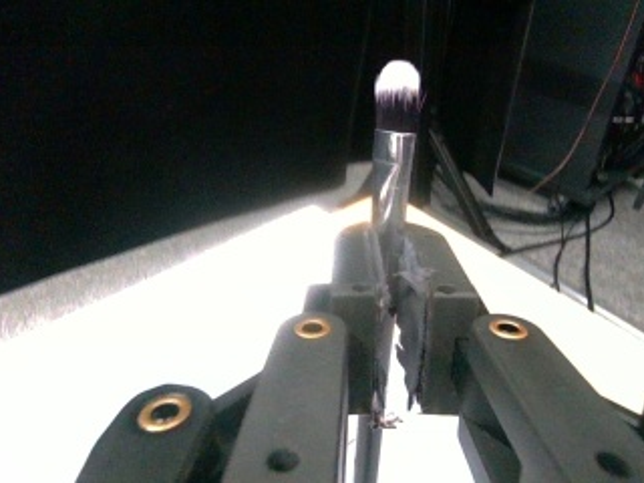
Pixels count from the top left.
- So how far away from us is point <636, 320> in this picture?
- 109.1 cm
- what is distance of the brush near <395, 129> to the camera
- 8.2 cm
